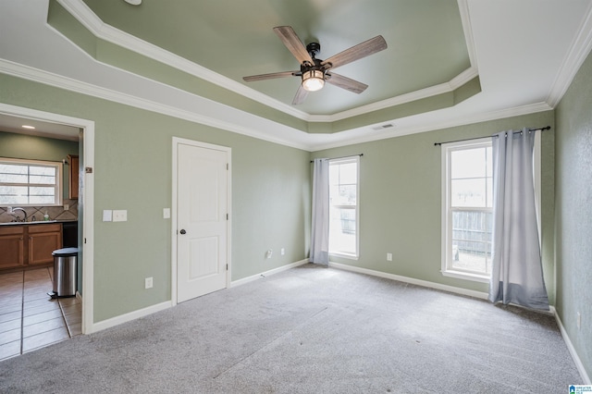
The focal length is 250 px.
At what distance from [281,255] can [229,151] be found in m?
2.17

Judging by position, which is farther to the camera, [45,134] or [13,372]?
[45,134]

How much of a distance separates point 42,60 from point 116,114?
27.8 inches

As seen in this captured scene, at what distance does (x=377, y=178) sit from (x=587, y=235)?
276 centimetres

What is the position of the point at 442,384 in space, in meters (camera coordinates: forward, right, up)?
(1.88, 1.09, -1.40)

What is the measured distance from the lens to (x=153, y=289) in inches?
121

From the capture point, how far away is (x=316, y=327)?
2699 millimetres

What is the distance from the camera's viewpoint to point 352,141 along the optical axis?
4785mm

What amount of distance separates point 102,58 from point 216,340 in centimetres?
278

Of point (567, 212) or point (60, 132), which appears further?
point (60, 132)

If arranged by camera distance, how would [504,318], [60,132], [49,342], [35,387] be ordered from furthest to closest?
1. [60,132]
2. [504,318]
3. [49,342]
4. [35,387]

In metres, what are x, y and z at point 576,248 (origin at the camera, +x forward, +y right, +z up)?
(2.15, 2.40, -0.44)

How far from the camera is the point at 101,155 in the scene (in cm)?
268

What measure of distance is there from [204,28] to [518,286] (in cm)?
448

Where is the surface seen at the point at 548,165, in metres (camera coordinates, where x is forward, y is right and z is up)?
(2.99, 3.00, 0.38)

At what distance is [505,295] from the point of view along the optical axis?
10.4 feet

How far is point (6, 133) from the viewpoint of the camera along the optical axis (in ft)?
15.3

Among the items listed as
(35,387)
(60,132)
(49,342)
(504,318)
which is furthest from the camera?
(60,132)

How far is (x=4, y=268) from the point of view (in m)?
4.48

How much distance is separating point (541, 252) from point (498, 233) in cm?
46

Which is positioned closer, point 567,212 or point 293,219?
point 567,212

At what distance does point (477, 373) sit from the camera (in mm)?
1999

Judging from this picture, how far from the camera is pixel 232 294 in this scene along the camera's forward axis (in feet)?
11.9
